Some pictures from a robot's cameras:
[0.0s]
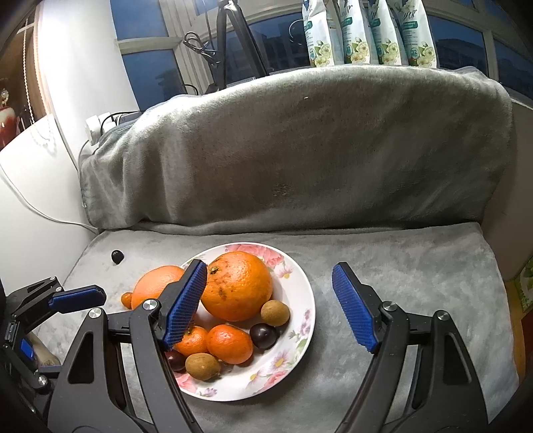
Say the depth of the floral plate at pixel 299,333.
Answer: 146 millimeters
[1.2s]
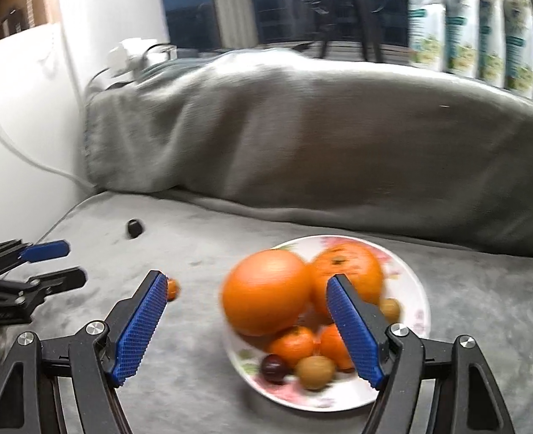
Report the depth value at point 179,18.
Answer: 685 millimeters
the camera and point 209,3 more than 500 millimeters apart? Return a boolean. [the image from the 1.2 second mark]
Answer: True
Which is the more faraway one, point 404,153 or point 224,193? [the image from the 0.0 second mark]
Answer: Point 224,193
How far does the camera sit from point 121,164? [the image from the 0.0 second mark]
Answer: 279 millimeters
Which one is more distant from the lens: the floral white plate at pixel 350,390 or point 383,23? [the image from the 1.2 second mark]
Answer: Point 383,23
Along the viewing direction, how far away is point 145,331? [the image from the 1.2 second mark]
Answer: 84 millimeters
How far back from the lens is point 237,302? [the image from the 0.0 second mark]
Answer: 159 millimeters
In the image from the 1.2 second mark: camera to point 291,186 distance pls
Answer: 322 millimeters
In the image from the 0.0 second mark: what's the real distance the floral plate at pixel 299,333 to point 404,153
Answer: 200 millimeters
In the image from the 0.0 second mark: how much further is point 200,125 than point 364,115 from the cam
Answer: 45 millimeters
